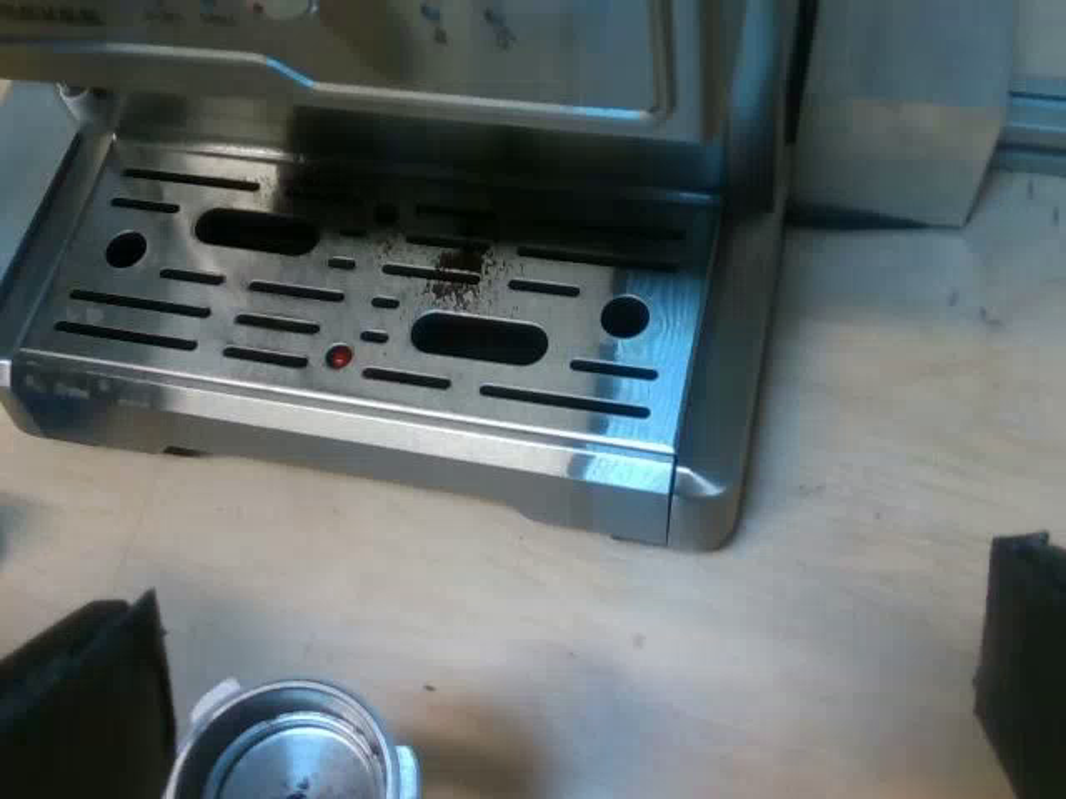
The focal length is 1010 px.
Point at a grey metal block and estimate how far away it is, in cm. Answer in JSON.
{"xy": [900, 119], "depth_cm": 40.2}
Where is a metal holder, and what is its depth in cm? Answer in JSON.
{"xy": [292, 758], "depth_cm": 28.0}
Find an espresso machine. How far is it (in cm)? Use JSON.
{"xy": [733, 300], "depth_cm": 39.8}
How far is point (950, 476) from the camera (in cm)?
41.3
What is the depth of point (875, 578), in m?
0.401
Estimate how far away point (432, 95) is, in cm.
22.8
